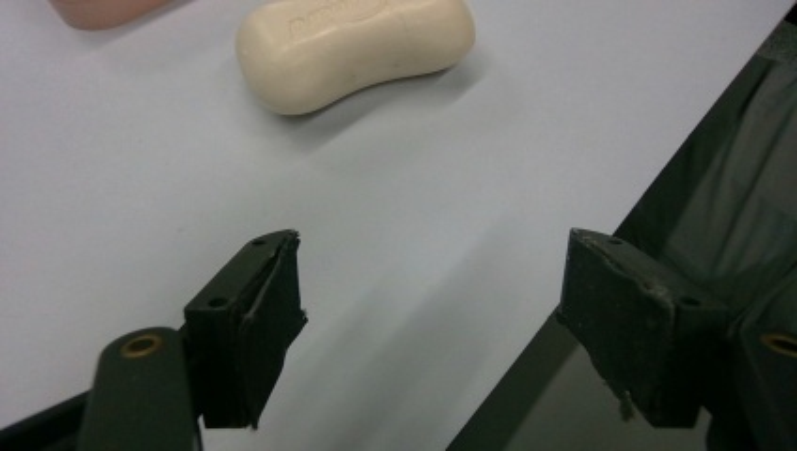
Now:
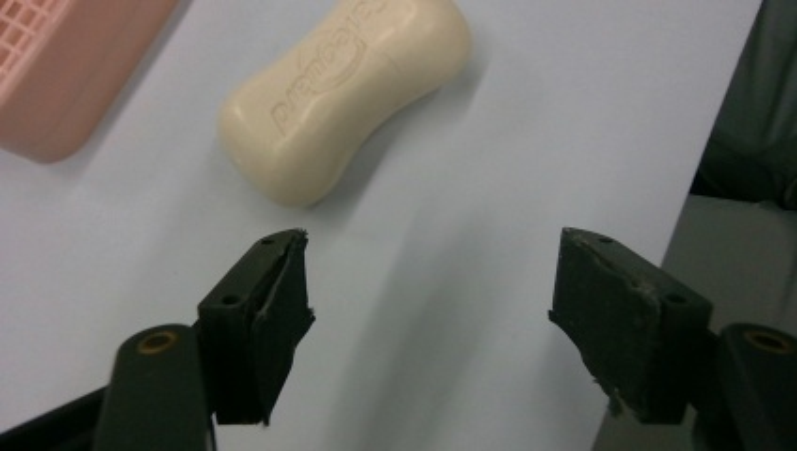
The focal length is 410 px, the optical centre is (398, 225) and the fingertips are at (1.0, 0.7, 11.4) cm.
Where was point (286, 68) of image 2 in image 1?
[315, 0]
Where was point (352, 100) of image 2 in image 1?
[361, 38]
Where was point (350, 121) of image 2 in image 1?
[353, 54]
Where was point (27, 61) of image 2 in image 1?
out of view
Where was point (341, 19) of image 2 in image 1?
out of view
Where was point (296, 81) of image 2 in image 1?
[320, 9]
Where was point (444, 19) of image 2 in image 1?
[455, 12]
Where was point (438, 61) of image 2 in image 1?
[442, 40]
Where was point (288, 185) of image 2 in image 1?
[278, 83]
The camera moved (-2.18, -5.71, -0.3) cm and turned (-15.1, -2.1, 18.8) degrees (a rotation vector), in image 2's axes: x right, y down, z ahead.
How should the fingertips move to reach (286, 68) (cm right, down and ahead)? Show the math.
Match in image 1: (315, 0)
Lens distortion: small
Without the rotation = (315, 0) rotated by (15.1, 2.1, -18.8) degrees = (215, -115)
Disparity in y = -115 - 68 = -183 px
Pixels from centre = -115 - 225 = -340 px
Depth = (focal length * move down - pixels from centre * move ahead) / disparity = (410 * (-5.71) - (-340) * (-0.3)) / (-183) = (-2341.1 - 102) / (-183) = -2443.1 / (-183) = 13.4 cm
Right of the camera = (x - centre x) * depth / focal length = (286 - 398) * 13.4 / 410 = -3.7 cm
Down from the camera = (y - centre y) * depth / focal length = (68 - 225) * 13.4 / 410 = -5.1 cm
Offset = (right, down, depth) - fingertips = (-3.7, -5.1, 13.4) - (1.0, 0.7, 11.4) = (-4.7, -5.8, 2.0) cm
Would the fingertips close on that exact spot? no
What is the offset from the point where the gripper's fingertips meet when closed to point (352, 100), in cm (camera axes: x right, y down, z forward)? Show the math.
Match in image 1: (361, 38)
Lens distortion: small
Without the rotation = (361, 38) rotated by (15.1, 2.1, -18.8) degrees = (283, -85)
Disparity in y = -85 - 100 = -185 px
Pixels from centre = -85 - 225 = -310 px
Depth = (focal length * move down - pixels from centre * move ahead) / disparity = (410 * (-5.71) - (-310) * (-0.3)) / (-185) = (-2341.1 - 93) / (-185) = -2434.1 / (-185) = 13.2 cm
Right of the camera = (x - centre x) * depth / focal length = (352 - 398) * 13.2 / 410 = -1.5 cm
Down from the camera = (y - centre y) * depth / focal length = (100 - 225) * 13.2 / 410 = -4.0 cm
Offset = (right, down, depth) - fingertips = (-1.5, -4.0, 13.2) - (1.0, 0.7, 11.4) = (-2.5, -4.7, 1.8) cm
Would the fingertips close on that exact spot? no
